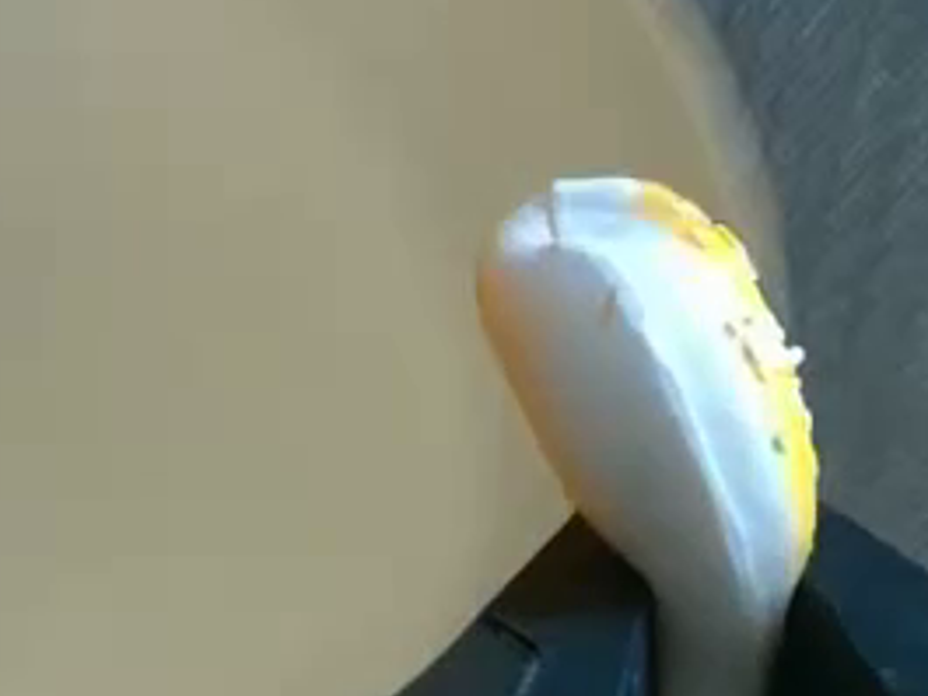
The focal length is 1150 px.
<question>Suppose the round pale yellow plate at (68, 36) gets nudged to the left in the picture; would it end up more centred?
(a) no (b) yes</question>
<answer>a</answer>
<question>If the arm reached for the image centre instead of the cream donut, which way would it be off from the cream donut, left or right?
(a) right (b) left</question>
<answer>b</answer>
